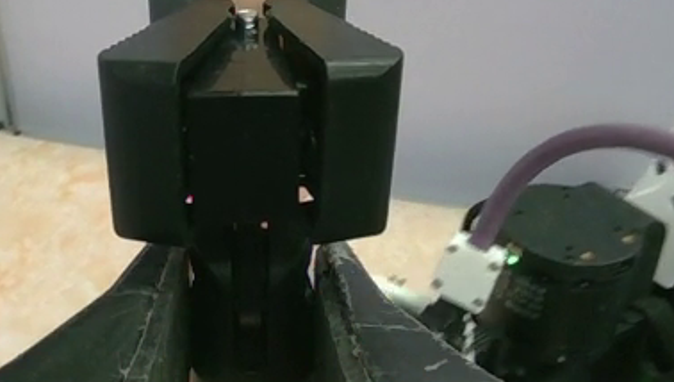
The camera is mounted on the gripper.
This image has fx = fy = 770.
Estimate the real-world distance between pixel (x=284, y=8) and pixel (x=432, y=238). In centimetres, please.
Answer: Estimated: 64.1 centimetres.
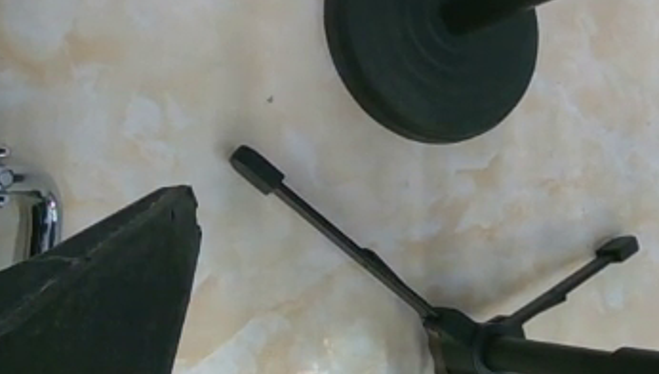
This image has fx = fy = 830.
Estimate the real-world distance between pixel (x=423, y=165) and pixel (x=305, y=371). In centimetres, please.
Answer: Estimated: 10.3 centimetres.
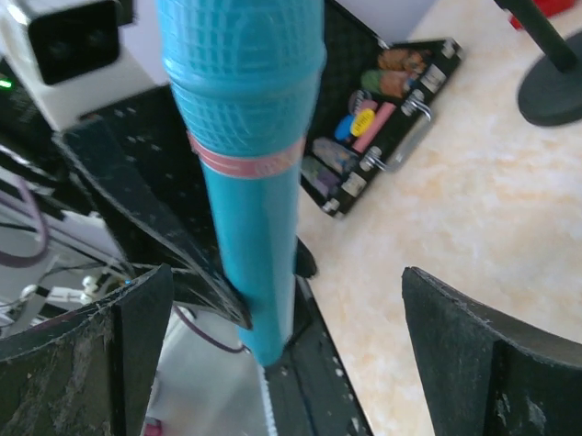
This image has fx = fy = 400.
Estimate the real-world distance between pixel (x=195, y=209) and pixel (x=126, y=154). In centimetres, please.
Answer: Estimated: 4.6 centimetres.
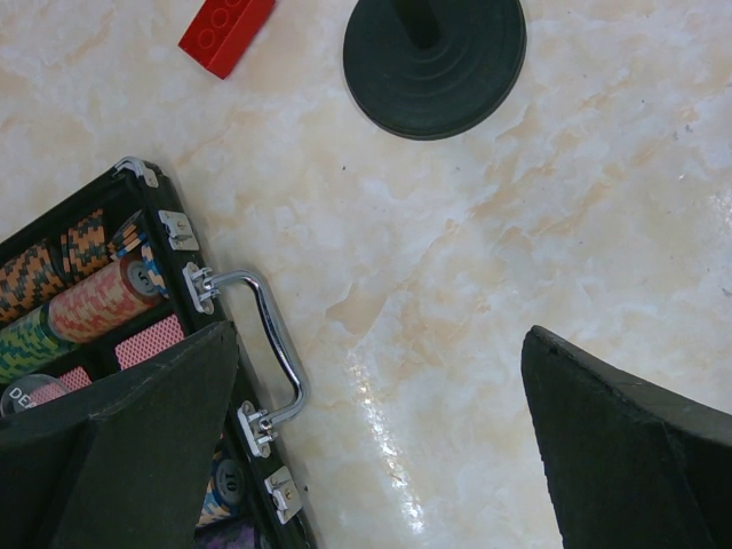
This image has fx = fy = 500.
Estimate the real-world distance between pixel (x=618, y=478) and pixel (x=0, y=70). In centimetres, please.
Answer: Estimated: 52.8 centimetres.
